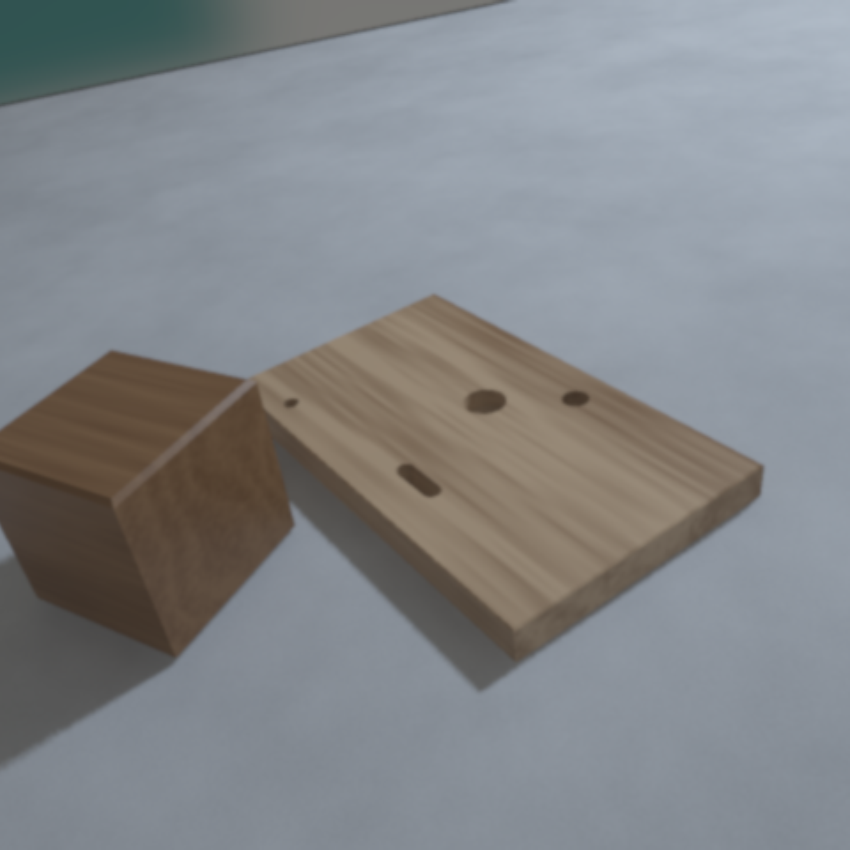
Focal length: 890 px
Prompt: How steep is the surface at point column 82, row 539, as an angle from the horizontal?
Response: 90 deg.

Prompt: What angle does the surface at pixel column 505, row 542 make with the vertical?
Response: 90 deg.

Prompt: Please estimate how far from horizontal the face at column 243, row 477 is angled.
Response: 90 deg.

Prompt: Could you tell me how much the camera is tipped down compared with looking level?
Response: 35 deg.

